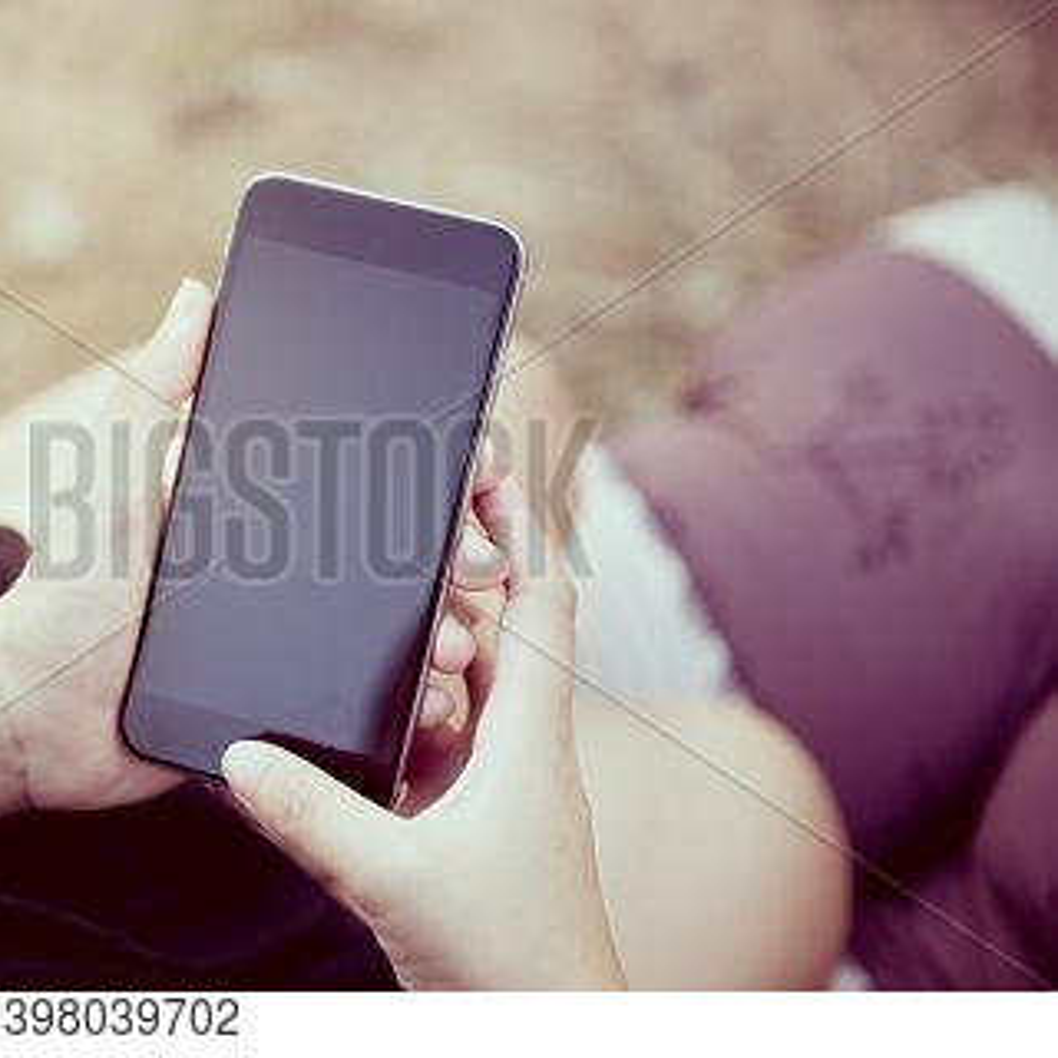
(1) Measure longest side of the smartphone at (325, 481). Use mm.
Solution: 136
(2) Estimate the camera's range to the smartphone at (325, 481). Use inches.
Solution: 18.5
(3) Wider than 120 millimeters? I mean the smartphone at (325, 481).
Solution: No.
